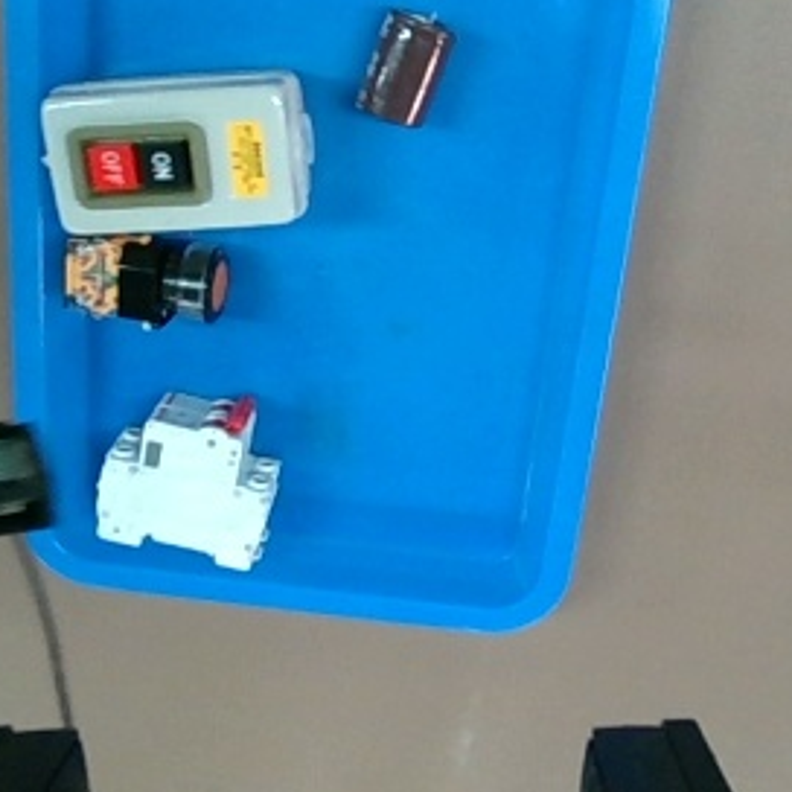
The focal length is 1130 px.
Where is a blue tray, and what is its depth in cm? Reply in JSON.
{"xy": [414, 333], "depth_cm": 52.3}
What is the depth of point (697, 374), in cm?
52.3
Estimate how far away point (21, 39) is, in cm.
45.4
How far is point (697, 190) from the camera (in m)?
0.491
